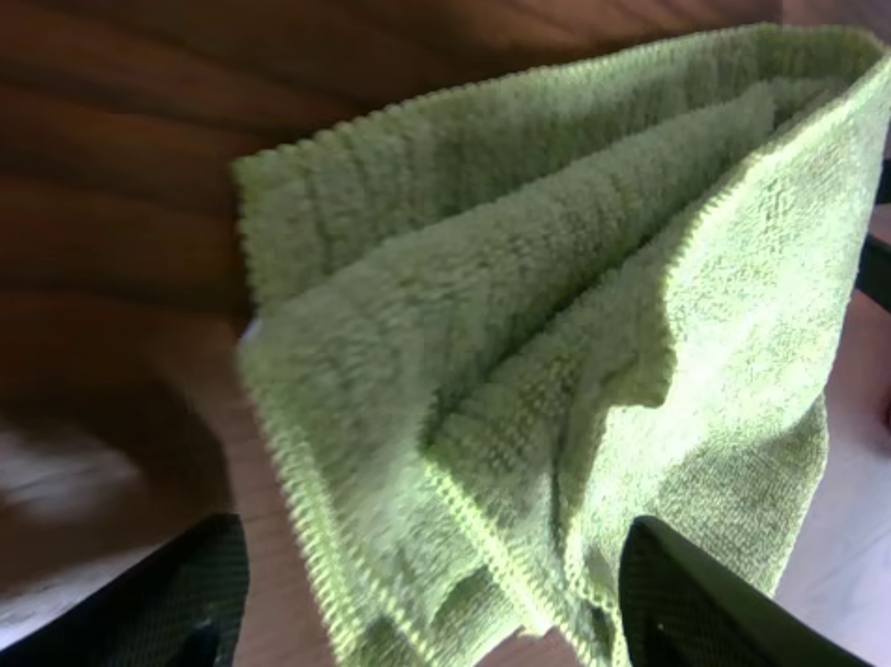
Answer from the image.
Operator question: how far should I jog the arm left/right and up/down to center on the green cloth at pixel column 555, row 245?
2.2 cm right, 4.1 cm up
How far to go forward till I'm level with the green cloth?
Roughly 2.6 cm
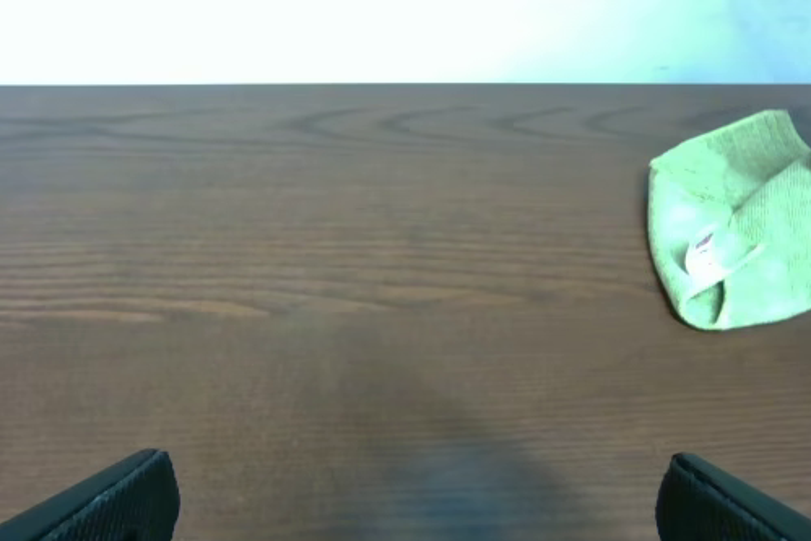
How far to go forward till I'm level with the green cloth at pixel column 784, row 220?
Roughly 28.6 cm
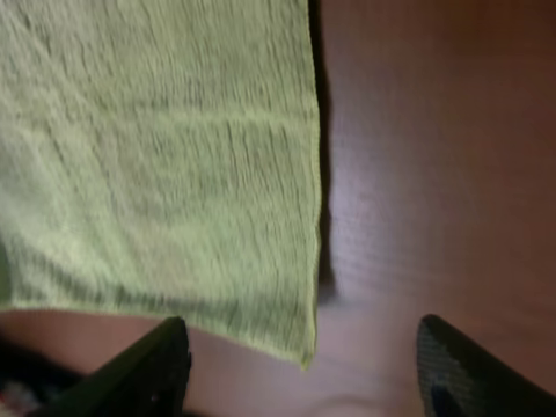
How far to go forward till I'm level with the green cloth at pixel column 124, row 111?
Roughly 13.6 cm
